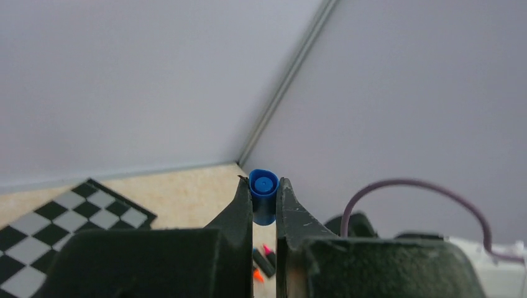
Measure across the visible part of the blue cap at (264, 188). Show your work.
Actual size: about 2.9 cm
Edge pixels: (264, 169), (264, 225)
Apparent size = 225 - 169 = 56 px
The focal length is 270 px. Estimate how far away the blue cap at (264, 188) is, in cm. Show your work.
Depth = focal length * actual size / apparent size = 270 * 2.9 / 56 = 14.0 cm
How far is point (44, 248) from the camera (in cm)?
38.9
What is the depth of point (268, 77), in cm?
84.8
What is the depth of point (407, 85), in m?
0.706
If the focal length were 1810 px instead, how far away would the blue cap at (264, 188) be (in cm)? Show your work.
Depth = focal length * actual size / apparent size = 1810 * 2.9 / 56 = 93.7 cm
